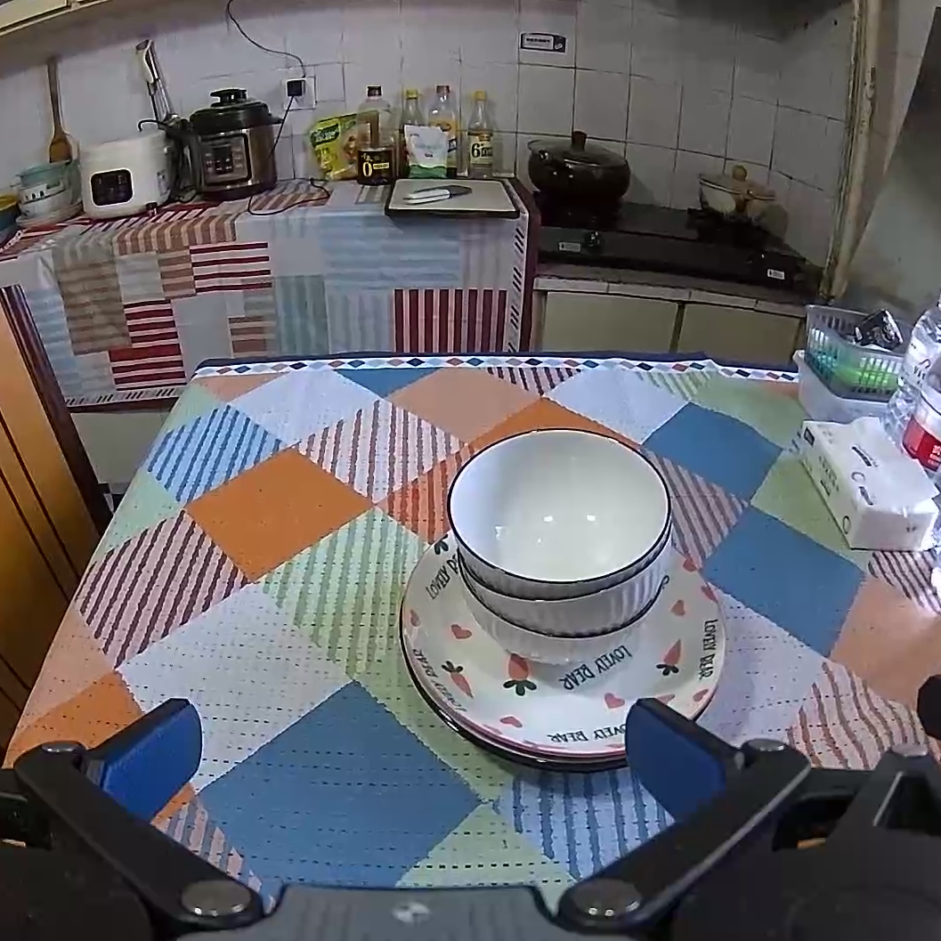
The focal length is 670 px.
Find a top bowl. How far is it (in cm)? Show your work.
Position in the image: (548, 512)
Edges: (453, 533), (667, 491)
Size in the image = sqrt((667 - 453)**2 + (533 - 491)**2) = 218 px
True size ~ 11.9 cm
Depth = focal length * true size / size in the image = 670 * 11.9 / 218 = 36.6 cm
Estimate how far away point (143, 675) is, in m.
0.42
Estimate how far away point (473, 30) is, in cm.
130.5
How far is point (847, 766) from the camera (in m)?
0.34
